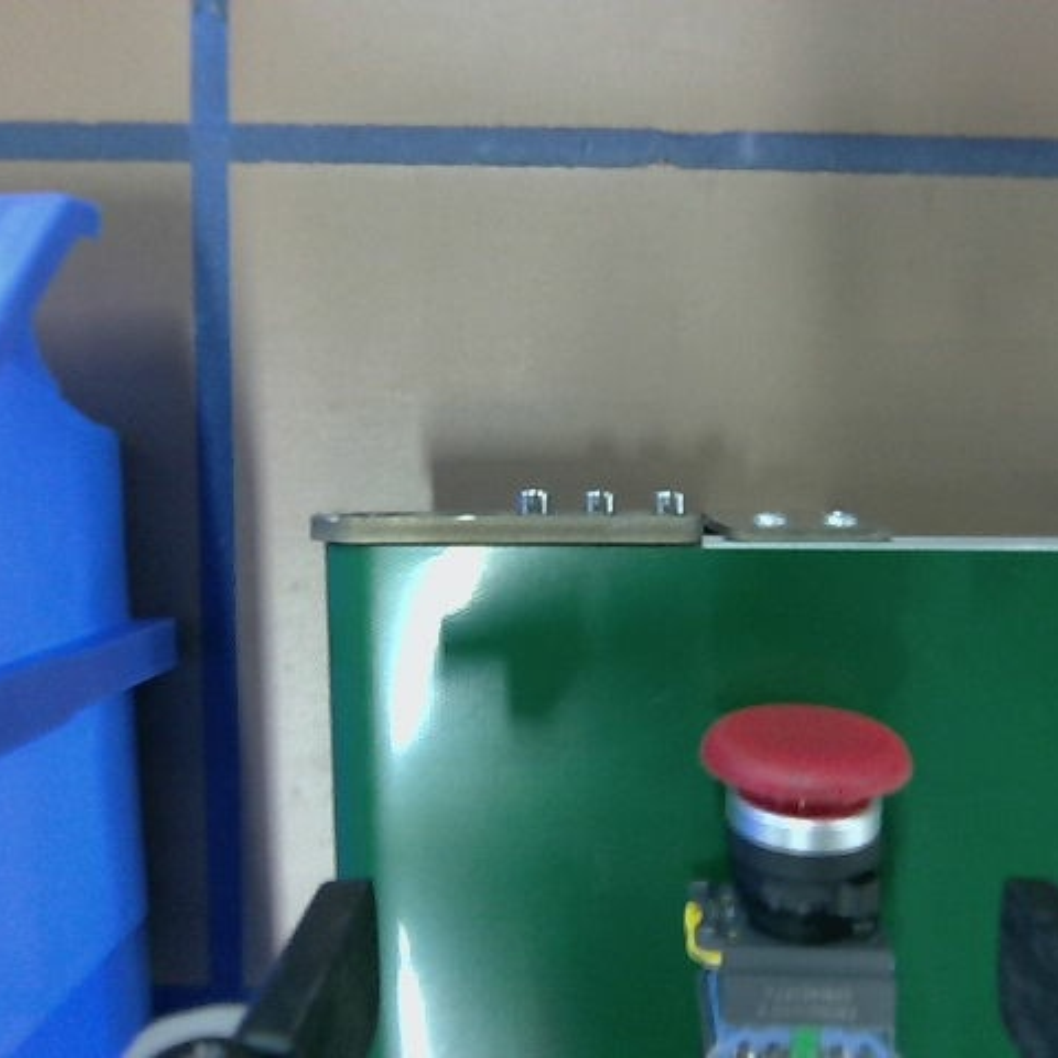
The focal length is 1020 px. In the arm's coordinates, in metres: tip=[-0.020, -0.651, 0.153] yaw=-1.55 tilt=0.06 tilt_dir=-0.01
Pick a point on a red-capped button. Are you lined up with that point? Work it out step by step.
Red-capped button: pixel (812, 761)
Spot straight below the gripper: (679, 791)
Offset right in the picture ~ 0.027 m
Offset up in the picture ~ 0.007 m
Picture right, in the arm's axes = (cos(yaw), sin(yaw)) = (cos(-1.55), sin(-1.55)) = (0.021, -1.000)
Picture up, in the arm's axes = (-sin(yaw), cos(yaw)) = (1.000, 0.021)
Move = offset right * picture right + offset up * picture up = 0.027 * (0.021, -1.000) + 0.007 * (1.000, 0.021) = (0.008, -0.027) m
Target = tip + move = (-0.020, -0.651) + (0.008, -0.027) = (-0.012, -0.678) m
Distance to move = sqrt(0.008**2 + (-0.027)**2) = 0.028 m
Lined up (within 0.02 m)? 0.028 >= 0.02, so no
